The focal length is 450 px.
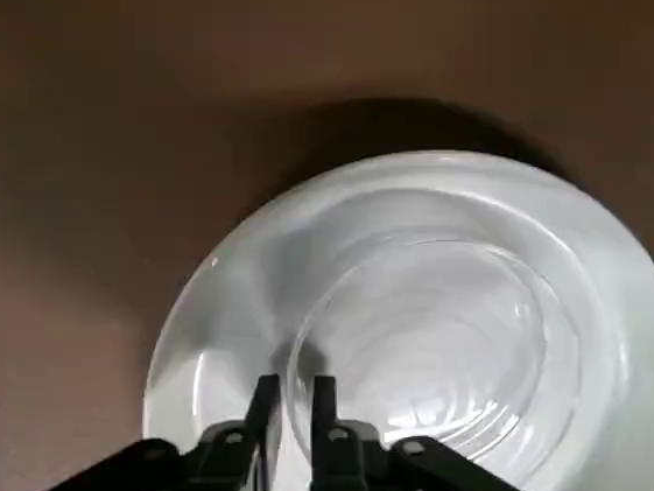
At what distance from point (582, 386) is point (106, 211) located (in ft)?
0.605

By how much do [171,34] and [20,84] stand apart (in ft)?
0.164

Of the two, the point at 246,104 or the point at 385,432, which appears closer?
the point at 246,104

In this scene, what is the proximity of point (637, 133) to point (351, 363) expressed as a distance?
131mm

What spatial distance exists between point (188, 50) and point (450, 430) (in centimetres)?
16.3

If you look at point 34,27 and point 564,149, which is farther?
point 564,149

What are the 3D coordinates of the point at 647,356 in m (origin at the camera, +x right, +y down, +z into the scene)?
(0.115, 0.040, 0.161)

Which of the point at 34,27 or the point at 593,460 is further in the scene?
the point at 593,460

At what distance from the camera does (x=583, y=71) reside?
0.502 feet

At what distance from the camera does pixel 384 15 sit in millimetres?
144

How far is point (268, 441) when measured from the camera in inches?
4.93

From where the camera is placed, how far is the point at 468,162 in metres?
0.138

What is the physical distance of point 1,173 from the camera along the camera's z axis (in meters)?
0.144

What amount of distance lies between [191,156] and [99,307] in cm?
6.1

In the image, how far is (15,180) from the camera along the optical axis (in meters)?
0.145

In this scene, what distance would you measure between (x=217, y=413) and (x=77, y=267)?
69 millimetres

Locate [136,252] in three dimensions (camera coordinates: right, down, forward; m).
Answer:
(-0.064, 0.002, 0.152)

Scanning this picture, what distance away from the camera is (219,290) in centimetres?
14.5

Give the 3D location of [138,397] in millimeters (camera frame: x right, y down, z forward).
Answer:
(-68, 55, 162)

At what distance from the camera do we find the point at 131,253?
15.2 cm

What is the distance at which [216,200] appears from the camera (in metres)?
0.151
